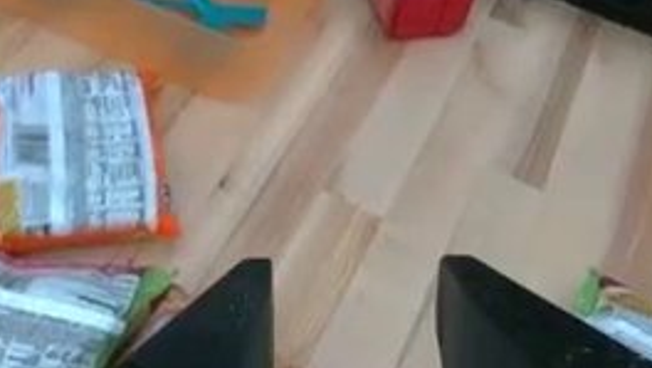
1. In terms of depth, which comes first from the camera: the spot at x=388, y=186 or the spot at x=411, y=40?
The spot at x=388, y=186
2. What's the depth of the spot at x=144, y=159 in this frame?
493 mm
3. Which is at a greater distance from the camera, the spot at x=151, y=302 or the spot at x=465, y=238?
The spot at x=465, y=238
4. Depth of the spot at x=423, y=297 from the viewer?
493 mm
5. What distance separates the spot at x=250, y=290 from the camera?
93 mm
